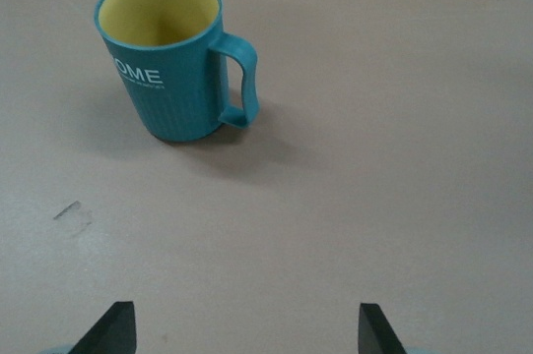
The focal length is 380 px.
Is the gripper's right side, from the camera's view, the side facing the cup?
No.
Would the centre of the photo get closer to the cup if the cup were nudged slightly rightward?
Yes.
